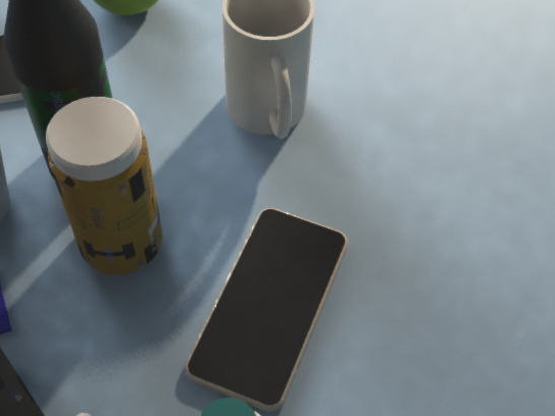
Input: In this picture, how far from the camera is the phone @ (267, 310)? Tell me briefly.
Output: The image puts the phone @ (267, 310) at a depth of 57cm.
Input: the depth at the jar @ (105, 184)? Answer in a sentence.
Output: The distance between the camera and the jar @ (105, 184) comes out to 49cm.
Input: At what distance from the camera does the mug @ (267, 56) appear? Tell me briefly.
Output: The z-distance from the camera to the mug @ (267, 56) is 59cm.
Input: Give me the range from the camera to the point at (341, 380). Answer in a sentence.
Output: The estimated depth of the point at (341, 380) from the camera is 55cm.
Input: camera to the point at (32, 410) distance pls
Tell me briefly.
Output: The point at (32, 410) lies at roughly 47cm from the camera.
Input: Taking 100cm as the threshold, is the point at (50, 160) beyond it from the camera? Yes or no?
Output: no
